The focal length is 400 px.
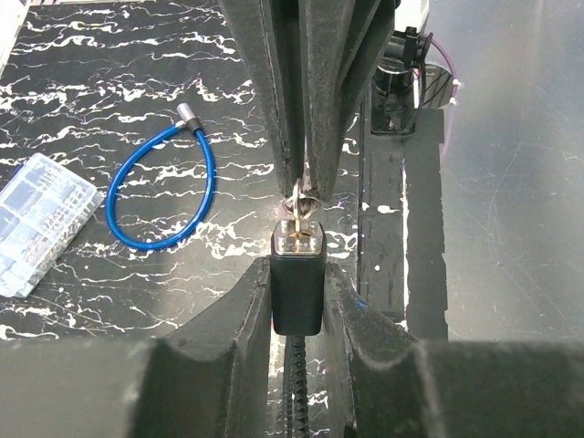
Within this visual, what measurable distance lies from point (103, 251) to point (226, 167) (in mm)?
232

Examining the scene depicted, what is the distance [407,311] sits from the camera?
20.83 inches

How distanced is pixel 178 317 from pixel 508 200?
1.668 ft

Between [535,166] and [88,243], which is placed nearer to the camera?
[535,166]

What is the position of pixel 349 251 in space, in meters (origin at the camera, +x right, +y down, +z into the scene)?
(0.083, 0.047, 0.571)

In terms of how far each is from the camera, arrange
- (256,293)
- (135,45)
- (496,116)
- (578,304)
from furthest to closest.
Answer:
(135,45)
(496,116)
(578,304)
(256,293)

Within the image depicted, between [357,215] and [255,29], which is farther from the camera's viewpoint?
[357,215]

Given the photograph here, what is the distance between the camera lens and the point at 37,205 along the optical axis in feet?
2.039

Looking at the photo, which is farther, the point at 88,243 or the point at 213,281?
the point at 88,243

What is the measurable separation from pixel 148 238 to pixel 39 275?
173 millimetres

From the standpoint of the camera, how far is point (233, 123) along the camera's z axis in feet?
2.215

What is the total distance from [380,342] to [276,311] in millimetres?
60

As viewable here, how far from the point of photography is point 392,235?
57.1 cm

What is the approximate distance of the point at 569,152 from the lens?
0.583m

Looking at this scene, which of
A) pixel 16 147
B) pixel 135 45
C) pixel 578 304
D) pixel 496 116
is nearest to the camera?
pixel 578 304

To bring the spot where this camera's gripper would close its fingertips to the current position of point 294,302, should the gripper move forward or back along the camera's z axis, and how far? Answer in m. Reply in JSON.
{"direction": "back", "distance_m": 0.021}

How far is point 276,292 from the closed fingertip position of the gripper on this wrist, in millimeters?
23

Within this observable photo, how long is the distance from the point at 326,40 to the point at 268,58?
18mm

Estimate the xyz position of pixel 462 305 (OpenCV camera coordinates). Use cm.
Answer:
(23.0, 11.6, 52.3)

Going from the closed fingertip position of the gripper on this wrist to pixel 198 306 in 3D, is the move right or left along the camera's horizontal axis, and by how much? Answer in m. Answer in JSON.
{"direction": "left", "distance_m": 0.135}

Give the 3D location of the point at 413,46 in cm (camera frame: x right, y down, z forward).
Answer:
(16.8, -23.7, 53.7)

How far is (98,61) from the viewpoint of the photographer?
0.769m

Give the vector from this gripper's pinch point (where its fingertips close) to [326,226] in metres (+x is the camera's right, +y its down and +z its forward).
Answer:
(0.049, -0.007, 0.439)

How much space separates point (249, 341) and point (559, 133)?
68.3 centimetres

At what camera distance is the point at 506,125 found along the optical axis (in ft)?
2.009

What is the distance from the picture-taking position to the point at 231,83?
2.325 feet

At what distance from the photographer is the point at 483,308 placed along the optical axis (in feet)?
1.699
